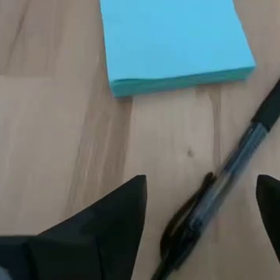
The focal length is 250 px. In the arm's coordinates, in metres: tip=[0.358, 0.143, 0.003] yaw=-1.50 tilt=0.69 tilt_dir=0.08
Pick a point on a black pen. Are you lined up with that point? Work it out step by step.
Black pen: at (242, 148)
Spot straight below the gripper: (199, 189)
Error right in the image ≈ 0.023 m
Error up in the image ≈ 0.020 m
Image right, in the arm's axes = (cos(yaw), sin(yaw)) = (cos(-1.50), sin(-1.50)) = (0.071, -0.997)
Image up, in the arm's axes = (-sin(yaw), cos(yaw)) = (0.997, 0.071)
Move = error right * image right + error up * image up = 0.023 * (0.071, -0.997) + 0.020 * (0.997, 0.071) = (0.022, -0.022) m
Target = tip + move = (0.358, 0.143) + (0.022, -0.022) = (0.380, 0.121) m
Distance to move = sqrt(0.022^2 + (-0.022)^2) = 0.031 m
Lined up (within 0.02 m)? 0.031 >= 0.02, so no
